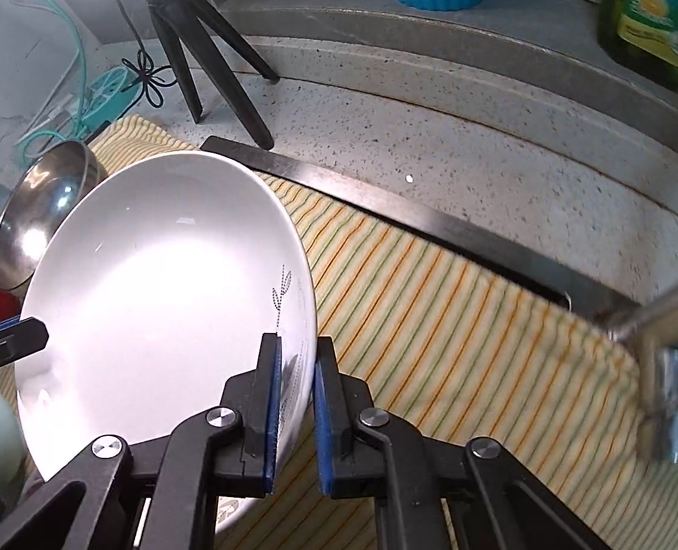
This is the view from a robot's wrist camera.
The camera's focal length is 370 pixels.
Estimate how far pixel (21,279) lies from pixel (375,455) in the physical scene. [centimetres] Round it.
33 centimetres
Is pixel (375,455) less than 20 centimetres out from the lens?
Yes.
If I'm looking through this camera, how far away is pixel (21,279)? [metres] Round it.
Close to 0.23 metres.
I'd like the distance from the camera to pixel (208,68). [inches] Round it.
It's roughly 10 inches from the lens.
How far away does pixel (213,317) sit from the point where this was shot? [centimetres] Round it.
That's 15 centimetres.
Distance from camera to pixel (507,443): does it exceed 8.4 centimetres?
Yes.
